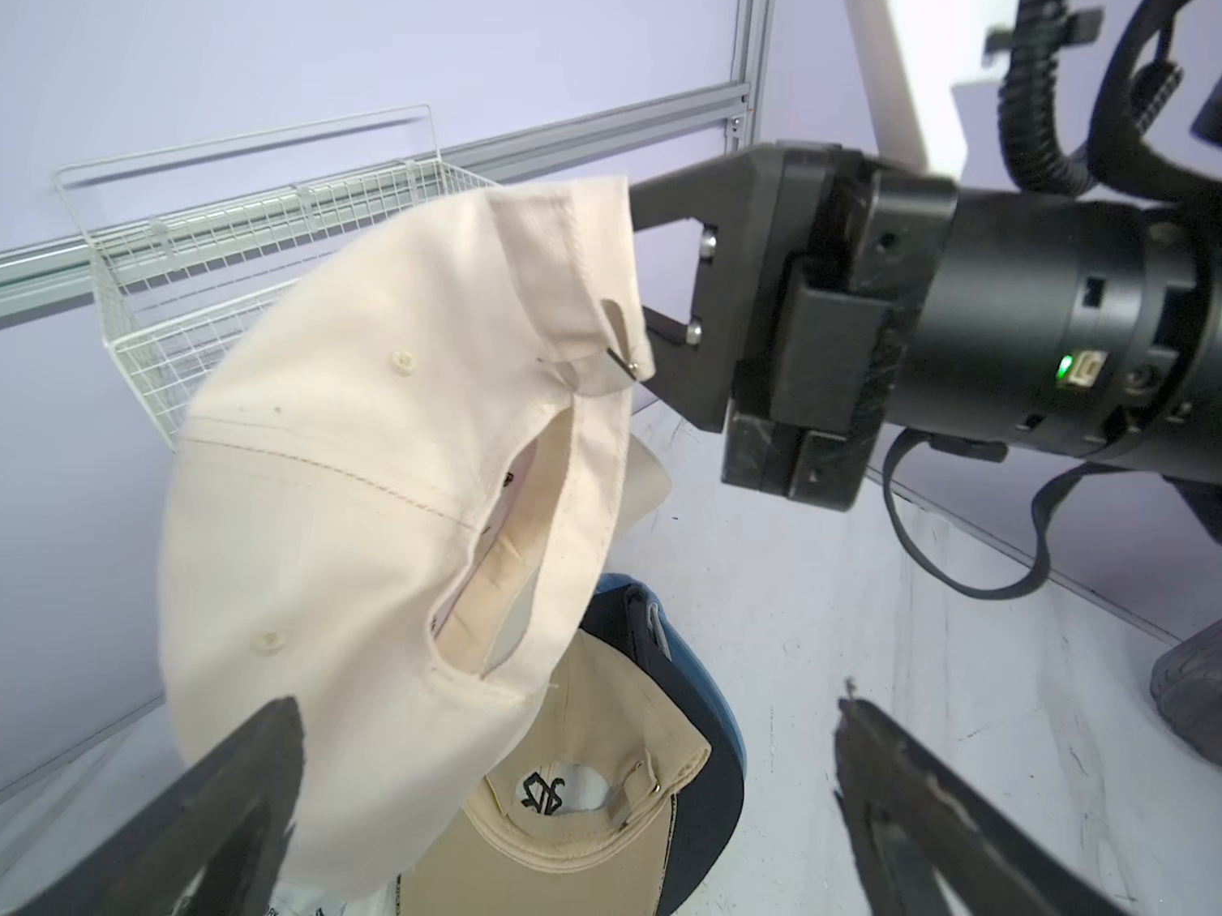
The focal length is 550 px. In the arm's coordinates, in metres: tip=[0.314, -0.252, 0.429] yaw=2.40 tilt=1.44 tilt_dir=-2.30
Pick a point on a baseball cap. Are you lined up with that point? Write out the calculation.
Baseball cap: at (454, 346)
Going straight down, the gripper lands: below the picture
Offset right in the picture ≈ -0.034 m
Offset up in the picture ≈ 0.092 m
Picture right, in the arm's axes = (cos(yaw), sin(yaw)) = (cos(2.40), sin(2.40)) = (-0.737, 0.675)
Picture up, in the arm's axes = (-sin(yaw), cos(yaw)) = (-0.675, -0.737)
Move = offset right × picture right + offset up × picture up = -0.034 × (-0.737, 0.675) + 0.092 × (-0.675, -0.737) = (-0.037, -0.091) m
New position = tip + move = (0.314, -0.252) + (-0.037, -0.091) = (0.277, -0.343) m
Length of the move = √((-0.037)² + (-0.091)²) = 0.098 m
Lined up (within 0.02 m)? 0.098 ≥ 0.02, so no
